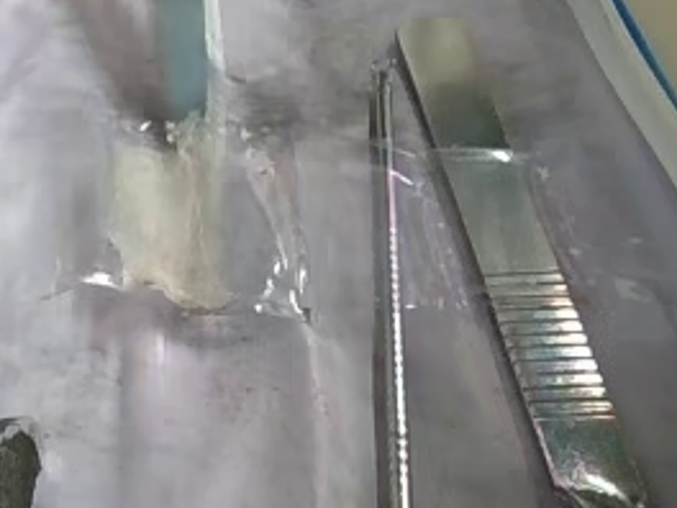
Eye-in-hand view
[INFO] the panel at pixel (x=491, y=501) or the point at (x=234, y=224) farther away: the point at (x=234, y=224)
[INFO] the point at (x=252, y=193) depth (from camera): 5.2 in
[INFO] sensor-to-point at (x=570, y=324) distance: 4.7 in
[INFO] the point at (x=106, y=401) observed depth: 4.2 in
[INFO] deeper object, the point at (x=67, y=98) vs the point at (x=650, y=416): the point at (x=67, y=98)
